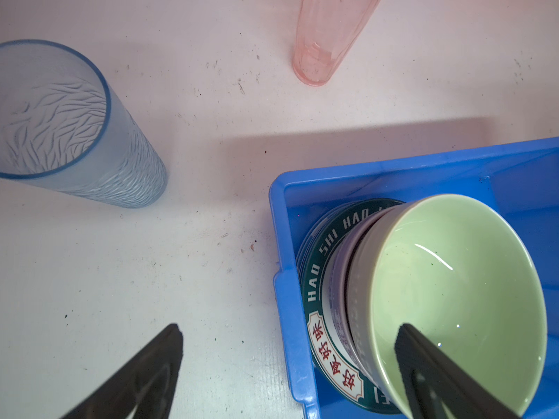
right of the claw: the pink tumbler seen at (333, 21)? yes
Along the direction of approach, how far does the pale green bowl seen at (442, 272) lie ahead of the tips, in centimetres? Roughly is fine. Looks like 11 centimetres.
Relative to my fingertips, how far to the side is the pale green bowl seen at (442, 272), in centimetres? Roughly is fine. 15 centimetres to the right, more or less.
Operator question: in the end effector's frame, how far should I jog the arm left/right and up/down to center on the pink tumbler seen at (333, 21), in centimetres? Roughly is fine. Go 5 centimetres to the right and 14 centimetres up.
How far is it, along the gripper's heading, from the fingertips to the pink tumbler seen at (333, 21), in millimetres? Close to 225 millimetres.
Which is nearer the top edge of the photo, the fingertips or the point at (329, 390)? The fingertips are nearer the top of the photo than the point at (329, 390).
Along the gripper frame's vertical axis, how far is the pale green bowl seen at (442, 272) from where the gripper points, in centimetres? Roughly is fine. Shift 6 centimetres down.
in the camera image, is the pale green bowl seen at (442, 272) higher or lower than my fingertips In the camera image, the pale green bowl seen at (442, 272) appears higher than the fingertips.
